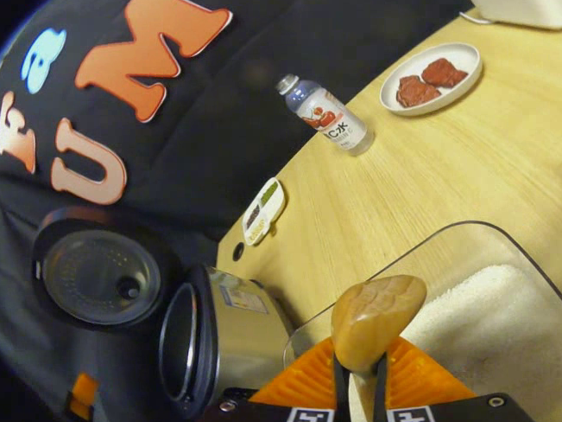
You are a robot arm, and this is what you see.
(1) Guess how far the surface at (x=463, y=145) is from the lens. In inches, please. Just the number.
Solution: 12.1
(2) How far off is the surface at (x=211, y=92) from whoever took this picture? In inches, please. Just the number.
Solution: 25.9
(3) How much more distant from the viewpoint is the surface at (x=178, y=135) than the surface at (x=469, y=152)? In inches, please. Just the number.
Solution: 17.7
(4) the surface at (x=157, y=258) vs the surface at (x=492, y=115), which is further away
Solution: surface at (x=157, y=258)
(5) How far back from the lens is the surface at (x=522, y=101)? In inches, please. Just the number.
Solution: 9.4
